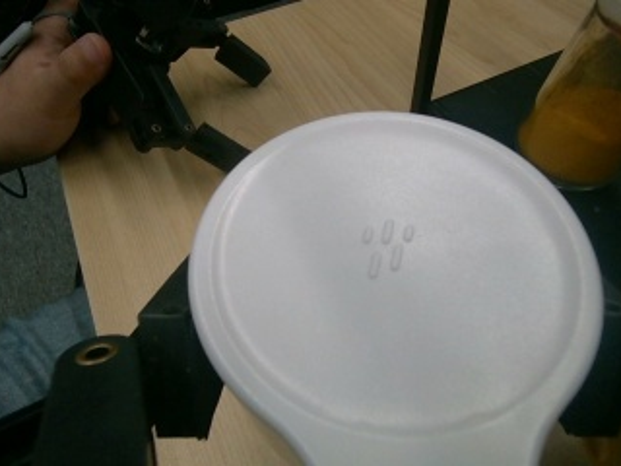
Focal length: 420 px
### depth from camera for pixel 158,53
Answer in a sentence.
The depth is 0.259 meters.

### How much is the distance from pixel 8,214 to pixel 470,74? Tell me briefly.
Close to 1.140 meters.

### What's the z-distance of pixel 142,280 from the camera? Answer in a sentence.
That's 0.254 meters.

